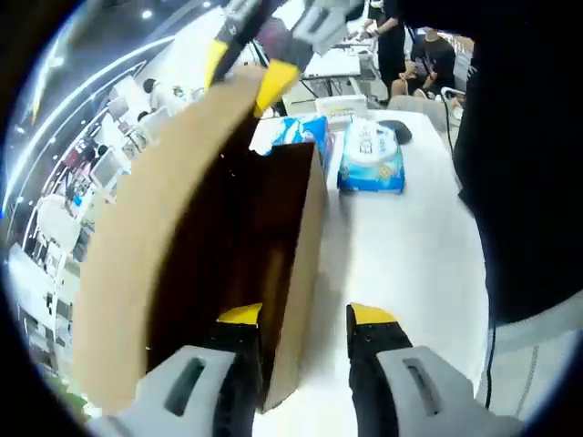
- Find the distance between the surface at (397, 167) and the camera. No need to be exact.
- 237 millimeters
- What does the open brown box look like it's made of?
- Cardboard
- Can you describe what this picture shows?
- A wide-angle view of a white table with an open brown box, blue-and-white soft packs and yellow-tipped grippers, with people and equipment in a busy room behind.
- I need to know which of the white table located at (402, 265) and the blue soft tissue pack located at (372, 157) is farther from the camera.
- the blue soft tissue pack
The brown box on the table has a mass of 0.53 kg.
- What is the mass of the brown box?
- 0.53 kg
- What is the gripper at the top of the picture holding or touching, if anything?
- The yellow-tipped gripper at the top seems to be holding the raised flap of the brown box.
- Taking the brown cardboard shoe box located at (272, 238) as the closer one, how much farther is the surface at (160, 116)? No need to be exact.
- 1381 millimeters
